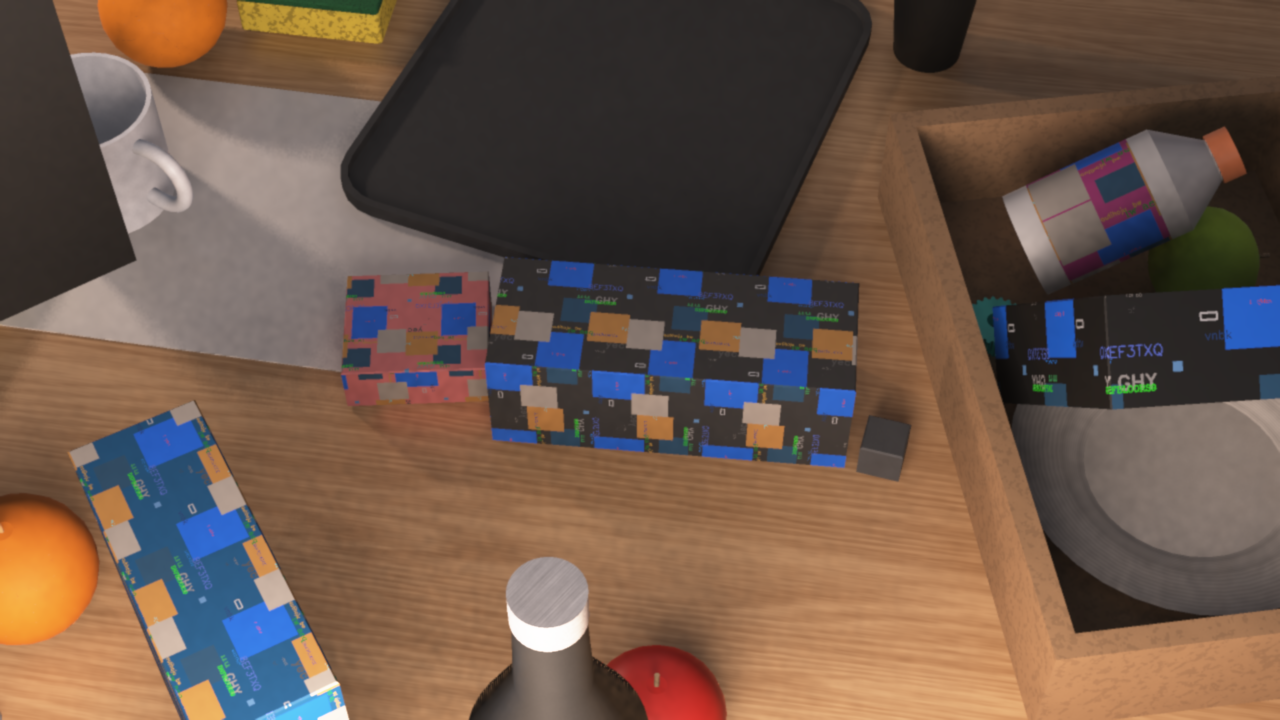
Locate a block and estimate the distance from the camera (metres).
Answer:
[883, 448], 1.059 metres

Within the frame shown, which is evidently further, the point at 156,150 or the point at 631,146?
the point at 631,146

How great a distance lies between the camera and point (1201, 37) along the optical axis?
4.269 feet

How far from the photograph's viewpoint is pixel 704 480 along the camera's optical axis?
3.527 ft

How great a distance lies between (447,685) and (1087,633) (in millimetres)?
332

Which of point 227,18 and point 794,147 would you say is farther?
point 227,18

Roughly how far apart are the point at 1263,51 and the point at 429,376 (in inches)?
24.76

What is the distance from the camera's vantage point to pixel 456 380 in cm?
109.0

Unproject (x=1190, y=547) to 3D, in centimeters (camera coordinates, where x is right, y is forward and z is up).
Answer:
(30.5, 104.0, -10.4)

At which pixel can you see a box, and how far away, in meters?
(673, 361), 1.033 meters

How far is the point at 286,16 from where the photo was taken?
128.6cm

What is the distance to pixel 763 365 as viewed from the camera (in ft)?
3.384

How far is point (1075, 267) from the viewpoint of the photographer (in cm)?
108.8

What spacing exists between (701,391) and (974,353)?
0.499 ft

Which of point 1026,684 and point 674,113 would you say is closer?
point 1026,684

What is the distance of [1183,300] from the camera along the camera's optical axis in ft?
3.011

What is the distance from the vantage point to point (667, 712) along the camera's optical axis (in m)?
0.915

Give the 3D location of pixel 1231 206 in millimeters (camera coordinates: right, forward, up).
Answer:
(378, 1201, 98)

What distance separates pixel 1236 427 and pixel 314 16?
66.0 centimetres
